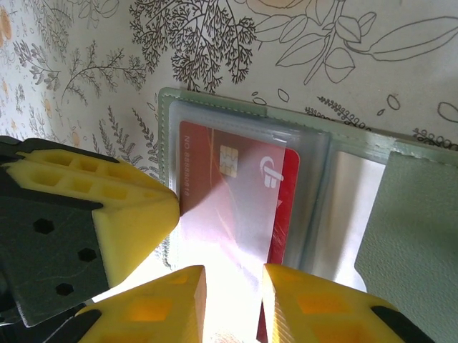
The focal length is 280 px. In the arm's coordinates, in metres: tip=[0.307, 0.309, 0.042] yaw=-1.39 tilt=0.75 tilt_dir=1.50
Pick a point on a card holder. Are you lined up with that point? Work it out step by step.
Card holder: at (406, 264)
Going straight down, the gripper lands at: (262, 257)
Offset right in the picture ~ 0.045 m
Offset up in the picture ~ 0.012 m (measured in the arm's xy plane; from this camera angle, the point appears below the landing spot)
Picture right, in the arm's axes = (cos(yaw), sin(yaw)) = (cos(-1.39), sin(-1.39)) = (0.180, -0.984)
Picture up, in the arm's axes = (-sin(yaw), cos(yaw)) = (0.984, 0.180)
Move = offset right * picture right + offset up * picture up = 0.045 * (0.180, -0.984) + 0.012 * (0.984, 0.180) = (0.020, -0.042) m
Target = tip + move = (0.307, 0.309) + (0.020, -0.042) = (0.327, 0.267) m
Distance to move = sqrt(0.020**2 + (-0.042)**2) = 0.047 m
Lined up (within 0.02 m)? 0.047 >= 0.02, so no
